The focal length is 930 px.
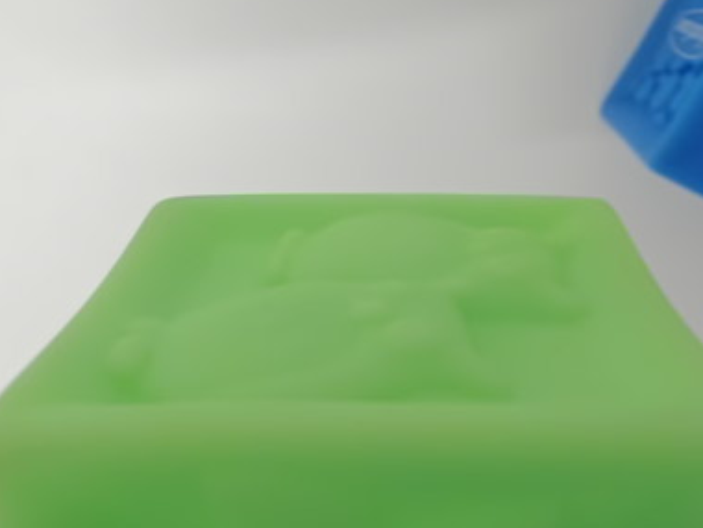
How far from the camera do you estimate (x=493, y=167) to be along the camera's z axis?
23.2 centimetres

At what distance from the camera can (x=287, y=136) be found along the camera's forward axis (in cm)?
23.2

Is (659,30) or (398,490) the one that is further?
(659,30)

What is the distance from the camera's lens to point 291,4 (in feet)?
0.72

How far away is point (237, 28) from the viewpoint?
0.22 m

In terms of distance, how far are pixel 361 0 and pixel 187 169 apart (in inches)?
2.38

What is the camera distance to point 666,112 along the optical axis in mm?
184

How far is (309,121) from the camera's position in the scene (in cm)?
23.0

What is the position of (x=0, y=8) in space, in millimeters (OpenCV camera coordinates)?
(-83, -61, 224)

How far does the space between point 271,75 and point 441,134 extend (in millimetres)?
44

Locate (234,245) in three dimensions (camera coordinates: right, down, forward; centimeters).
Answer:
(-1.2, -0.2, 9.5)

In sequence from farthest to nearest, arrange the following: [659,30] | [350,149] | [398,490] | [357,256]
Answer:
[350,149] → [659,30] → [357,256] → [398,490]

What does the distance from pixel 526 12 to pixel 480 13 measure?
0.01m

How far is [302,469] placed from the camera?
69 millimetres

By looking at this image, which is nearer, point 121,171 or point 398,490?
point 398,490

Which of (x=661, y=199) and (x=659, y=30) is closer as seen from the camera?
(x=659, y=30)

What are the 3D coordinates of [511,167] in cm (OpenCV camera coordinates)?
(4.0, -2.4, 23.1)

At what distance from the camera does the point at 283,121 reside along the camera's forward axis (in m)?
0.23

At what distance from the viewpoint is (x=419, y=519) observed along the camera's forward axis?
0.07 m

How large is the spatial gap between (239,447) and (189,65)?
17.2 cm

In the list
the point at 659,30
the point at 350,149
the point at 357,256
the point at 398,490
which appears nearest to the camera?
the point at 398,490

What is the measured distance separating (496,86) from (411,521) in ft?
0.55

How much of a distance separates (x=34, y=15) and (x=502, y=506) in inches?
7.59
